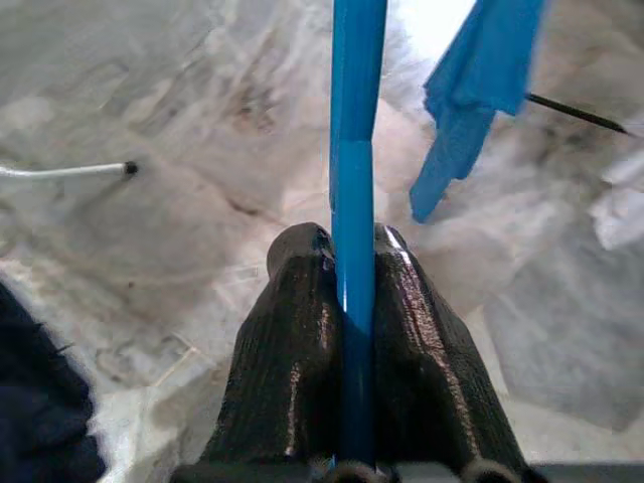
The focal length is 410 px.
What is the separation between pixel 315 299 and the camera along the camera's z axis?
0.214ft

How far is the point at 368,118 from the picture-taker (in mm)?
80

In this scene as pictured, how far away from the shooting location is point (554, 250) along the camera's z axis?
0.861 meters

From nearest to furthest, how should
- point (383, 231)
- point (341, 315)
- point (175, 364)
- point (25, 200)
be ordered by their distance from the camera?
point (341, 315), point (383, 231), point (175, 364), point (25, 200)

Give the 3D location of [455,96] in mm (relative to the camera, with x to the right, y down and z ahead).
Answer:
(179, -188, 545)

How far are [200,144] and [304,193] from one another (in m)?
0.293

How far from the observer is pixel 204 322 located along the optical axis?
30.76 inches

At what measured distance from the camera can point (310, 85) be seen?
1.109 metres

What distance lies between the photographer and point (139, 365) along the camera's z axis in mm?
738

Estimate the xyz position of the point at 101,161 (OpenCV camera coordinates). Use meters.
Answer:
(-0.519, -0.178, 0.963)

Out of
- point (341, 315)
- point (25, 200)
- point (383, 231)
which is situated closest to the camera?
point (341, 315)

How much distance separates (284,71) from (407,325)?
1.178 meters

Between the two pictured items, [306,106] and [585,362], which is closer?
[585,362]

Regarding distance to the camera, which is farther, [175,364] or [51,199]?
[51,199]

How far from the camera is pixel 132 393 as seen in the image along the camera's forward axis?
0.713 metres

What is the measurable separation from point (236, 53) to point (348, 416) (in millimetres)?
1267

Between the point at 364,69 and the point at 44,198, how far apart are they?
104.5cm

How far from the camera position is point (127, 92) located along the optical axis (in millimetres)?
1086

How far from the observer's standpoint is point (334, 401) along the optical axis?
6.0 centimetres

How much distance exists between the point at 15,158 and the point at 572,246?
127.5cm

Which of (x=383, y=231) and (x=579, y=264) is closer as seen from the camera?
(x=383, y=231)

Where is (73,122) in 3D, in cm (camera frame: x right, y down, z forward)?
(-62.2, -28.9, 102.6)

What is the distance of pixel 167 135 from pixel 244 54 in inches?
14.01
